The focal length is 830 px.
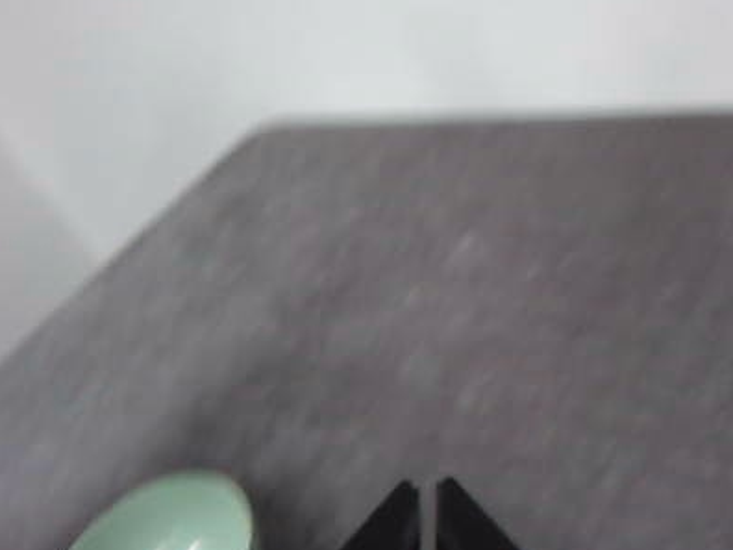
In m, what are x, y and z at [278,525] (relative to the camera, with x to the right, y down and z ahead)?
(-0.059, 0.168, 0.561)

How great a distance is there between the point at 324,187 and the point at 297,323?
0.706 feet

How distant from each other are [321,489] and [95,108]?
0.835 meters

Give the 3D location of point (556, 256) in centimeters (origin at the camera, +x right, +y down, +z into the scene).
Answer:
(15.2, -1.5, 65.9)

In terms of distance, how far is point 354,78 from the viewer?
0.940m

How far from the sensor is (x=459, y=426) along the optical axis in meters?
0.560

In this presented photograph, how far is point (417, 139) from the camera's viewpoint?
35.53 inches

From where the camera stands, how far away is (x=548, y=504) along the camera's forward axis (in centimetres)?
48.6

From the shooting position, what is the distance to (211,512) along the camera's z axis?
55.8 cm

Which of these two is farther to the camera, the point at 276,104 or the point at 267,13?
the point at 276,104

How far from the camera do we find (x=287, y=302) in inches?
29.75

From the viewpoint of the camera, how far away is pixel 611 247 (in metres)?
0.640

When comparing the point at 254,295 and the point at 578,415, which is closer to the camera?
the point at 578,415

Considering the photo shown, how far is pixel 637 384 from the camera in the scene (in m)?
0.528

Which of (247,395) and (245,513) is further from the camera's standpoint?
(247,395)

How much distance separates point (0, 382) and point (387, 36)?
1.686 feet

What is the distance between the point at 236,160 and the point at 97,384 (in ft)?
1.209

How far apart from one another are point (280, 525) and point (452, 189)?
1.217 ft

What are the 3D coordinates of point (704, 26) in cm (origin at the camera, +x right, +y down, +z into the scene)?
(27.6, -20.3, 67.6)

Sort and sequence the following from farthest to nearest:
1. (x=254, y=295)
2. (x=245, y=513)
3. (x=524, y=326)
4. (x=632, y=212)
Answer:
1. (x=254, y=295)
2. (x=632, y=212)
3. (x=524, y=326)
4. (x=245, y=513)

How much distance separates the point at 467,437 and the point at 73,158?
0.988 m

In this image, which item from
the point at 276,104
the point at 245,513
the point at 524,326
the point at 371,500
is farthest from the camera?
the point at 276,104

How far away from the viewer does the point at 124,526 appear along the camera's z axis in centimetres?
56.8
